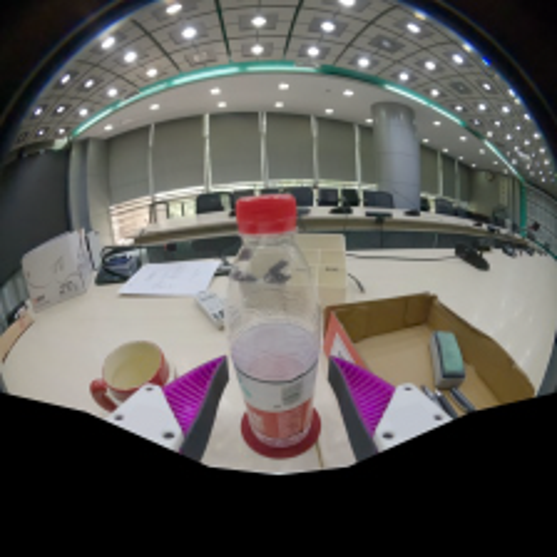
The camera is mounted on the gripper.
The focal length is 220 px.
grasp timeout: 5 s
The small pink ceramic cup at (130, 374) — depth? A rough figure will do. Say it as you would aloud.
Answer:
sixteen centimetres
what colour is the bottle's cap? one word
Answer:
Red
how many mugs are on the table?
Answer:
There is one mug on the table.
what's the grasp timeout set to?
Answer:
The grasp timeout is set to 5 s.
Compute the depth of the open brown cardboard box at (428, 341) in camera coordinates. A rough figure will do. Say it as you would aloud.
Answer:
thirty centimetres
Who is nearer to the camera, the spot at (210, 294) or the spot at (167, 336)?
Answer:
the spot at (167, 336)
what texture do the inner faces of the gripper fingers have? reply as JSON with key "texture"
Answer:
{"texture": "ridged"}
